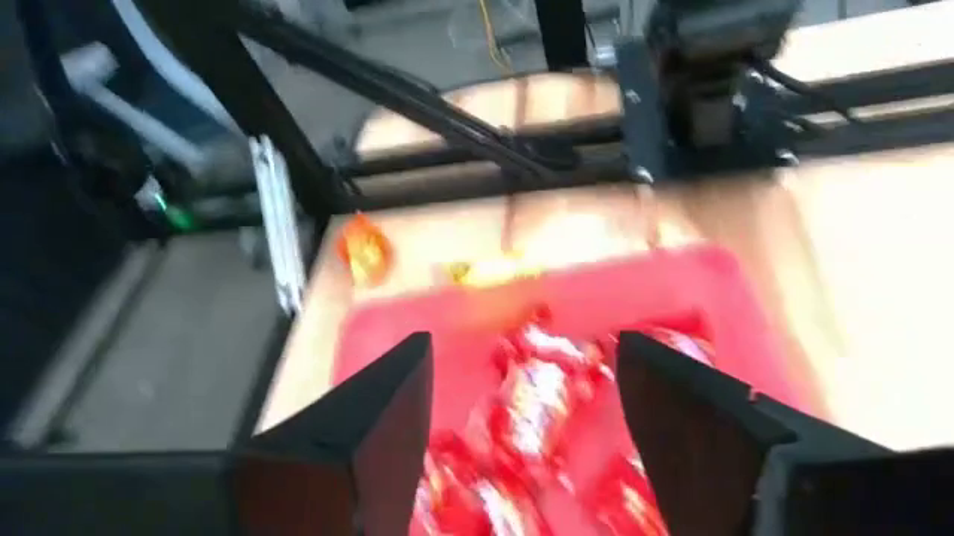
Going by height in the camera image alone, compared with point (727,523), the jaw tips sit higher.
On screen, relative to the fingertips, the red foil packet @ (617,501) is lower.
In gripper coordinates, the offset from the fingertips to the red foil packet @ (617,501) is 6 cm to the right, 15 cm down and 10 cm forward.
